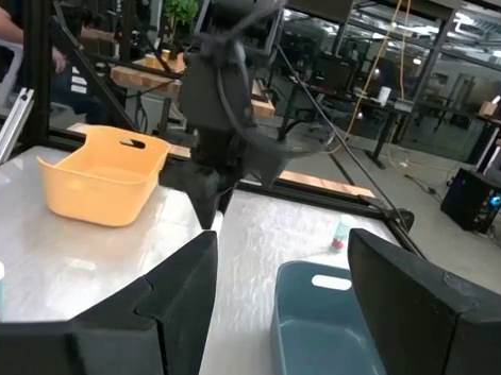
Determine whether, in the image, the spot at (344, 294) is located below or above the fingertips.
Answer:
Below
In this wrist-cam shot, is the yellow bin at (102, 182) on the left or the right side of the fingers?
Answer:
Left
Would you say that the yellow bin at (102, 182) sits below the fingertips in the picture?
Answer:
No
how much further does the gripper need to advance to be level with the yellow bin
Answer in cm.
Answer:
~31.5 cm
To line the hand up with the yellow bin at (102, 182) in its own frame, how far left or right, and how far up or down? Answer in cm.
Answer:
20.6 cm left, 8.8 cm down
